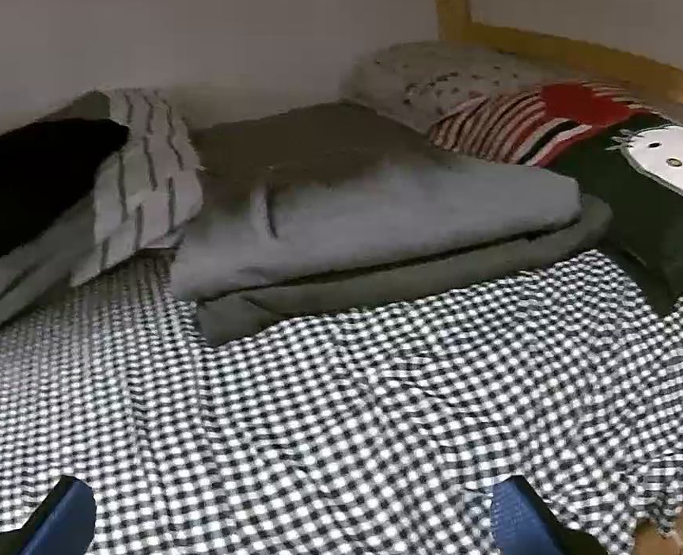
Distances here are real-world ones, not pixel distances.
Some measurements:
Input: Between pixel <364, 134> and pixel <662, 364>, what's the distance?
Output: 32.7 inches
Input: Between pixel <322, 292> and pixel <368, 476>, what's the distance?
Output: 8.6 inches
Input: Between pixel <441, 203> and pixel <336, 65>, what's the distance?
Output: 40.8 inches
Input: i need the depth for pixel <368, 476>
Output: 15.0 inches
